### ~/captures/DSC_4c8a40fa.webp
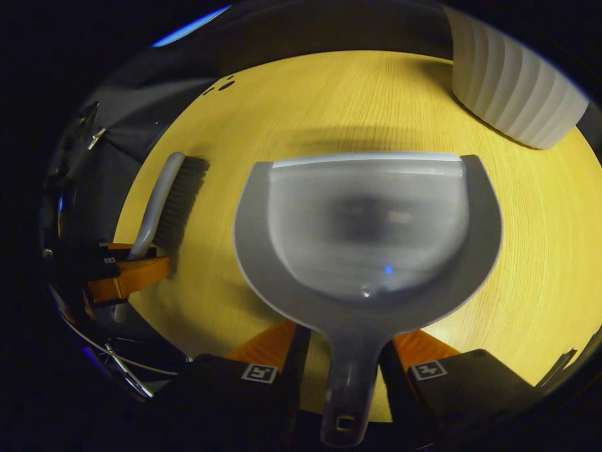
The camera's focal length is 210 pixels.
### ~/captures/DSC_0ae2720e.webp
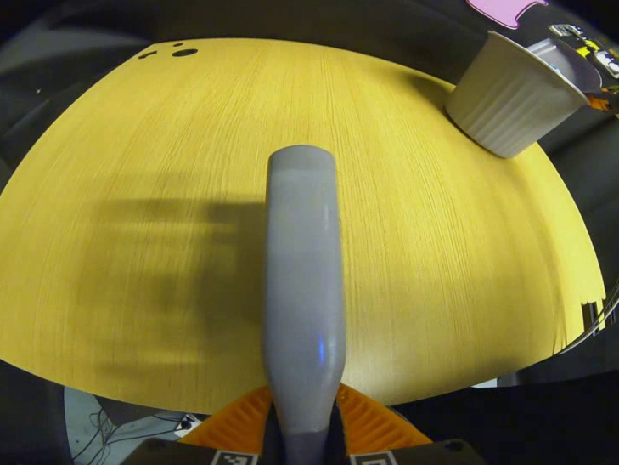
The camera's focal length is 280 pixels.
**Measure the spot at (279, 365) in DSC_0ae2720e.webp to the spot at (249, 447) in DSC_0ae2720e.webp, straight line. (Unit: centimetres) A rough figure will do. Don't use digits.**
Four centimetres.

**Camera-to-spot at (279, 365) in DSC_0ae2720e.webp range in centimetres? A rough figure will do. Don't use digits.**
Nine centimetres.

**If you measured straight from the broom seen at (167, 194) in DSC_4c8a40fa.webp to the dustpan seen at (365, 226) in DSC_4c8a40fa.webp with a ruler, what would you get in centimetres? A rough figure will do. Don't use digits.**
Twenty-five centimetres.

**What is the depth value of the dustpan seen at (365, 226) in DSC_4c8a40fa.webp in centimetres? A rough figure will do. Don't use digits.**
Sixteen centimetres.

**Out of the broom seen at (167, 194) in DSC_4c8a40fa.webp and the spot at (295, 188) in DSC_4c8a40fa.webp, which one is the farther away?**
The broom seen at (167, 194) in DSC_4c8a40fa.webp.

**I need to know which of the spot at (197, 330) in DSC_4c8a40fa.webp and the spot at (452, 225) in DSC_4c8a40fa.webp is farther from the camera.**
The spot at (197, 330) in DSC_4c8a40fa.webp.

